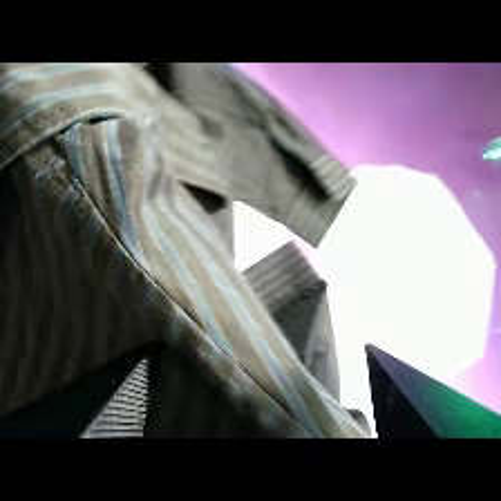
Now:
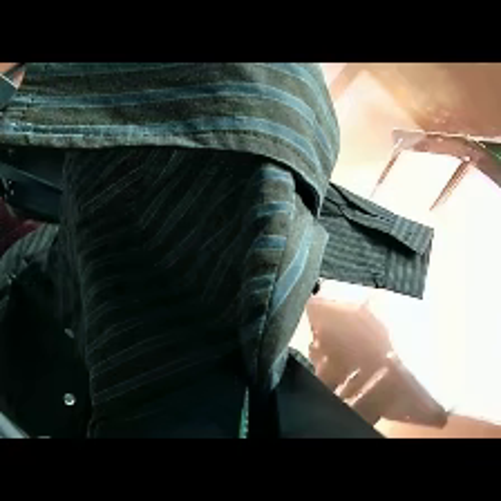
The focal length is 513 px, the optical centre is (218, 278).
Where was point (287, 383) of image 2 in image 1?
on the gripper
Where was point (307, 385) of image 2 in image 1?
on the gripper
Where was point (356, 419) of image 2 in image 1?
on the gripper
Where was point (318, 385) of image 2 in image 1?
on the gripper
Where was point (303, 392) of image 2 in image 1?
on the gripper
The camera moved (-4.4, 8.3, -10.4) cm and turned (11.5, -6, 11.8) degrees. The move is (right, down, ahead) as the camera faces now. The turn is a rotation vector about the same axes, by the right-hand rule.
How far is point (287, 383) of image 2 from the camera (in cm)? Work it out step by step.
In image 1: it moves with the camera, so can't triangulate
Depth ≈ 13.0 cm
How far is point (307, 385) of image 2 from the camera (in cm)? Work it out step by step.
In image 1: it moves with the camera, so can't triangulate
Depth ≈ 12.8 cm
